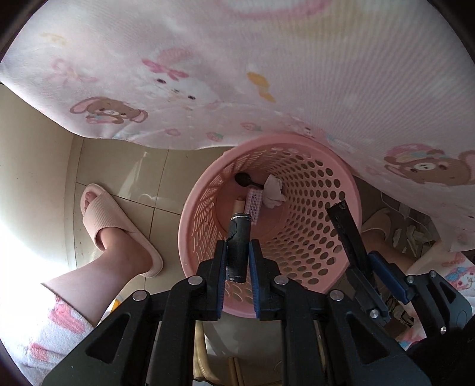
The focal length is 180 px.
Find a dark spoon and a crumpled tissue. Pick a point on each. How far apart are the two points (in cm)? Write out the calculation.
Dark spoon: pixel (243, 179), depth ≈ 39.2 cm
Crumpled tissue: pixel (273, 191), depth ≈ 39.6 cm
Difference across the image ≈ 7.2 cm
Depth difference = 39.6 − 39.2 = 0.4 cm
Total distance = √(difference across the image² + depth difference²) = √(7.2² + 0.4²) = 7.2 cm
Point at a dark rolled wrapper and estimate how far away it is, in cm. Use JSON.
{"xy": [239, 246], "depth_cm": 12.2}
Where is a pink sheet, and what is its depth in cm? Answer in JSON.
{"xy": [267, 74], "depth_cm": 6.4}
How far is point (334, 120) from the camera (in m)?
0.081
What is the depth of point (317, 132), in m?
0.128
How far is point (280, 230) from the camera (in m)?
0.413
